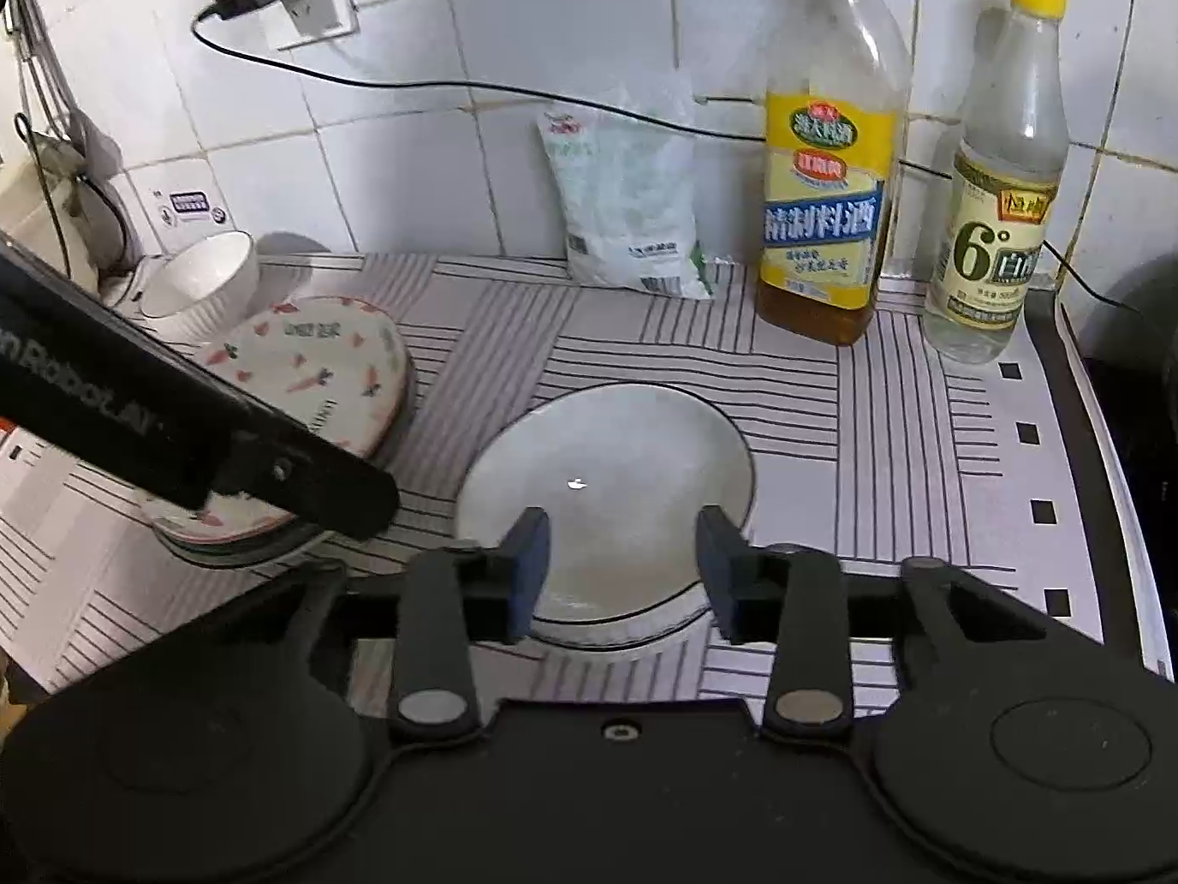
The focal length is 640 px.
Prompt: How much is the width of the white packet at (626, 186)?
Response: approximately 8.7 cm

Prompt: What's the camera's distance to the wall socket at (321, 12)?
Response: approximately 38.8 cm

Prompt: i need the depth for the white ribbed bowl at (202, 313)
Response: approximately 43.9 cm

